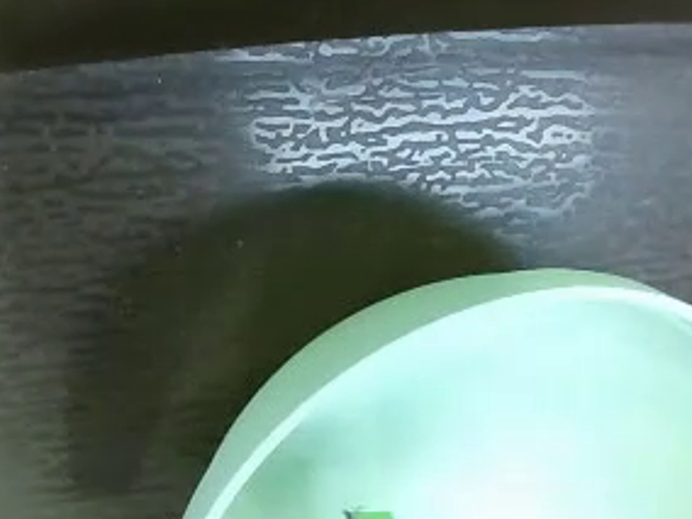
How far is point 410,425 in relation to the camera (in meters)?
0.17

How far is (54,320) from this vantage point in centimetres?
15.7

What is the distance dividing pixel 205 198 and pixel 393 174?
0.115 ft

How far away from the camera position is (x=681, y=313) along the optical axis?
0.14m

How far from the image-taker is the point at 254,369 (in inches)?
6.70

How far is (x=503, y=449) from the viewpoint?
174 millimetres

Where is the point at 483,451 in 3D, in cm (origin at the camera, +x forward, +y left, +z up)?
(17.3, -2.8, -3.8)

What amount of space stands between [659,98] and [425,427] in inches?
3.26

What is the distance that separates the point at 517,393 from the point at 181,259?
0.07 metres

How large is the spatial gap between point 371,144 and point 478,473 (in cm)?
6.9

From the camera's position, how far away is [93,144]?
150 mm

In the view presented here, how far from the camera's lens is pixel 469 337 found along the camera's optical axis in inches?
6.43

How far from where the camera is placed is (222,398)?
170 mm

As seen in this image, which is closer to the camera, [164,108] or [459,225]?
[164,108]

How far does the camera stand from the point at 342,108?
0.520 ft

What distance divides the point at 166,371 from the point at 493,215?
7.0 cm

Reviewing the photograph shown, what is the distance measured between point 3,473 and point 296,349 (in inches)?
2.50

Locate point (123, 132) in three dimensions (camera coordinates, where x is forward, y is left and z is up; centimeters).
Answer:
(15.0, 3.9, 2.2)

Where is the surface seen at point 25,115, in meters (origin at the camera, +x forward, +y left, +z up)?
(0.145, 0.055, 0.025)
